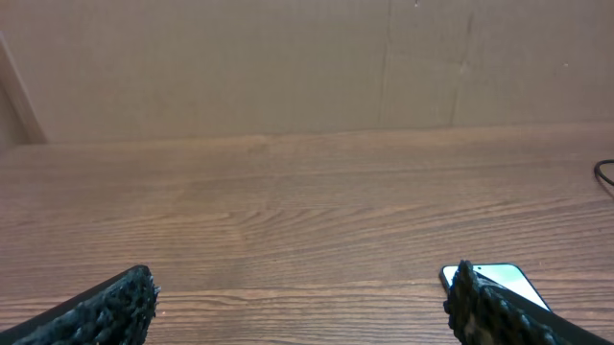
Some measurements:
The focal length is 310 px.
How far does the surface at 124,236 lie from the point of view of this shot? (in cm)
37.2 cm
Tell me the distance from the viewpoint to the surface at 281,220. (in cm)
38.6 cm
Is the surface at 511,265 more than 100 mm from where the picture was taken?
Yes
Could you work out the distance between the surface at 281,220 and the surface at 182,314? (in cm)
15.1 cm
